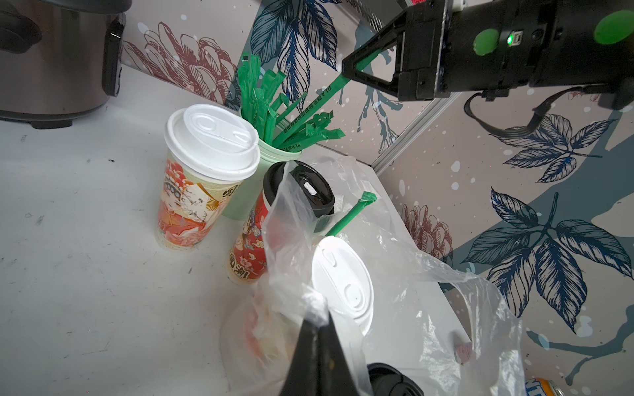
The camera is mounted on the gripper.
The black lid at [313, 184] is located 6.8 in from the end effector's fingertips.
